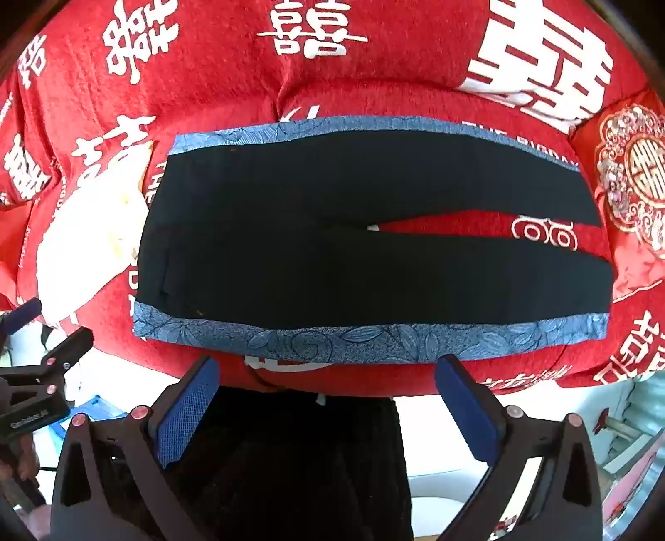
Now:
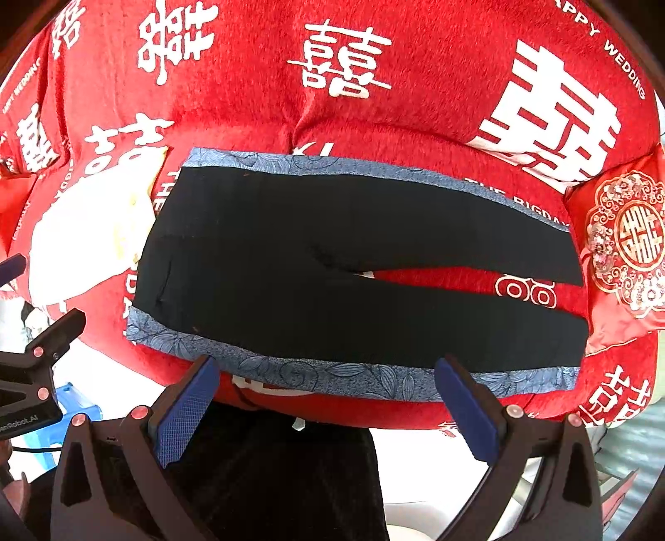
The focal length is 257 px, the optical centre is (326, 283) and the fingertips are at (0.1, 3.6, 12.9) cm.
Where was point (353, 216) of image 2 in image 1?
[348, 171]
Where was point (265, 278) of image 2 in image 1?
[264, 249]
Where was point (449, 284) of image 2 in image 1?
[462, 231]
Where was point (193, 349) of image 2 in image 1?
[200, 334]
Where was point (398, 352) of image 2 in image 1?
[416, 311]
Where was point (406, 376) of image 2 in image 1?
[428, 335]
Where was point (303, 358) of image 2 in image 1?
[313, 326]
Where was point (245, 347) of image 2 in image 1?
[252, 323]
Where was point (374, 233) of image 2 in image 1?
[373, 185]
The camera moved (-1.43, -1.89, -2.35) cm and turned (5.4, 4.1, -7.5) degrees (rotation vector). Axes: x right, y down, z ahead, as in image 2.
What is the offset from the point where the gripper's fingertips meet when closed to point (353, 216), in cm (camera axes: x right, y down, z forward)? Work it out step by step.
In image 1: (348, 171)
Lens distortion: too large to triangulate
Depth: about 35.4 cm
Right of the camera: about 3.7 cm
Down from the camera: about -9.5 cm
From the fingertips = (right, down, depth) - fingertips = (3.7, -9.5, 35.4) - (0.1, 3.6, 12.9) = (3.6, -13.1, 22.5) cm
Would the fingertips close on that exact spot? no
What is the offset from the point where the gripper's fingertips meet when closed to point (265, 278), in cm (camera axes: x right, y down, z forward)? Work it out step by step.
In image 1: (264, 249)
Lens distortion: small
With the camera's turn undone = (264, 249) rotated by (-5.4, -4.1, 7.5) degrees = (248, 264)
Disparity in x = 248 - 265 = -17 px
Pixels from centre = 248 - 326 = -78 px
Depth = (focal length * move right - pixels from centre * move ahead) / disparity = (257 * (-1.43) - (-78) * (-2.35)) / (-17) = (-367.51 - 183.3) / (-17) = -550.81 / (-17) = 32.4 cm
Right of the camera = (x - centre x) * depth / focal length = (265 - 326) * 32.4 / 257 = -7.7 cm
Down from the camera = (y - centre y) * depth / focal length = (278 - 283) * 32.4 / 257 = -0.6 cm
From the fingertips = (right, down, depth) - fingertips = (-7.7, -0.6, 32.4) - (0.1, 3.6, 12.9) = (-7.8, -4.2, 19.5) cm
Would the fingertips close on that exact spot? no
